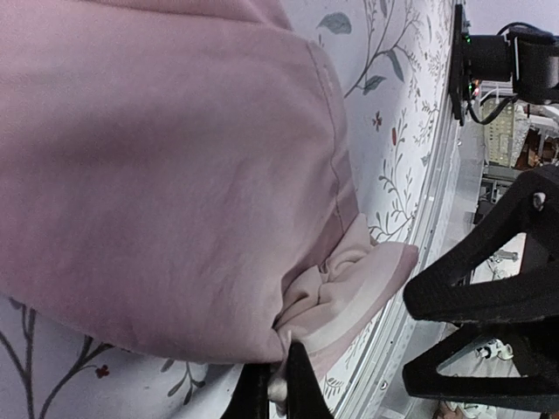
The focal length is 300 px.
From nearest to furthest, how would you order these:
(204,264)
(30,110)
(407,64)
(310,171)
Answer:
(30,110), (204,264), (310,171), (407,64)

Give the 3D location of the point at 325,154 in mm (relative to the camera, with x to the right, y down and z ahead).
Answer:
(15, -16, 93)

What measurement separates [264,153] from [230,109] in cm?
1.6

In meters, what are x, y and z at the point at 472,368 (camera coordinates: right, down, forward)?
(0.626, 0.522, 0.712)

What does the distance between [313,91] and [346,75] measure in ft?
0.15

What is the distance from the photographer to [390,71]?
150 millimetres

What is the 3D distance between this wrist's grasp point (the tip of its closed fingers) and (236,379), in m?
0.02

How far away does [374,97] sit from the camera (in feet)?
0.45

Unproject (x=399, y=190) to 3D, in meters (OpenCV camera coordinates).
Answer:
(0.078, -0.009, 0.180)

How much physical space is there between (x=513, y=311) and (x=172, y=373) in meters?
0.10

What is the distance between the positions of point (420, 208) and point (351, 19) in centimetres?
16.1

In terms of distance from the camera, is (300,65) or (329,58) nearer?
(300,65)

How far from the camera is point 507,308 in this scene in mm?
63

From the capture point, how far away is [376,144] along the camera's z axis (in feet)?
0.48

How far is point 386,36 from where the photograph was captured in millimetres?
143

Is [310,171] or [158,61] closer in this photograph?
[158,61]

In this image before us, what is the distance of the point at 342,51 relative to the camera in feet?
0.37

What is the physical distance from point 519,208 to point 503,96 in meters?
0.60

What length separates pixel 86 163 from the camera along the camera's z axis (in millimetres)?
44

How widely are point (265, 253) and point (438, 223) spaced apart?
25.5 cm

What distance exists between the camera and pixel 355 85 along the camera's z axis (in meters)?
0.12

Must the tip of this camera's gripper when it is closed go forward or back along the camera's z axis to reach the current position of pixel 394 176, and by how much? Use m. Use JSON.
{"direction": "forward", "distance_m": 0.075}

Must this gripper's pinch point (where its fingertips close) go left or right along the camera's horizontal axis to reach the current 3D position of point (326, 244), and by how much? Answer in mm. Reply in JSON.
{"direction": "right", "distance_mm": 18}

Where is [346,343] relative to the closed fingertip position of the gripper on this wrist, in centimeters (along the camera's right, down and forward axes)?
(2.5, -0.1, 0.5)

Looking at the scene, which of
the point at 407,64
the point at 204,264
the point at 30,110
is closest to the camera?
the point at 30,110

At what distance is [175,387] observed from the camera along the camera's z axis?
0.08 meters

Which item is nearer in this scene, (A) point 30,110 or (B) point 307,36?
(A) point 30,110
